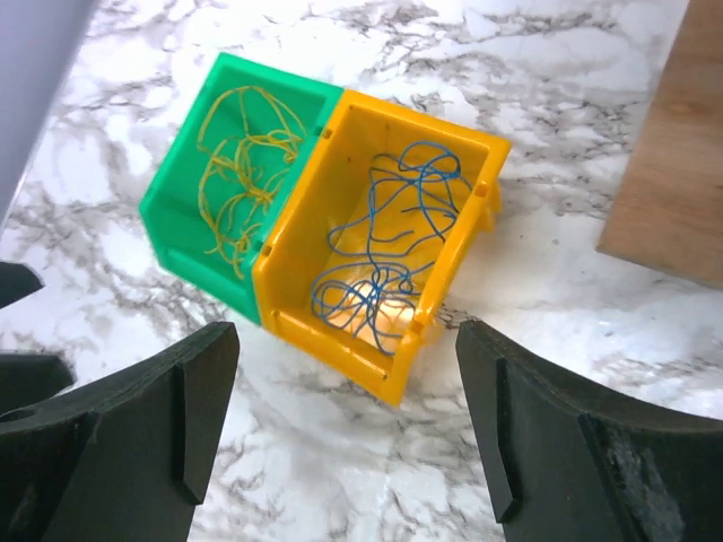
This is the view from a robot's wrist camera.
Find the distance between the yellow bin seen at <367, 127> and the camera. Answer in centimeters. No need to be exact. Digits only.
32
teleop here, will the yellow bin seen at <367, 127> fit between the pads at 20 cm open? True or false?
True
Estimate the physical length of the yellow bin seen at <367, 127> from the picture. Answer in centimeters. No need to be exact. Digits only.
18
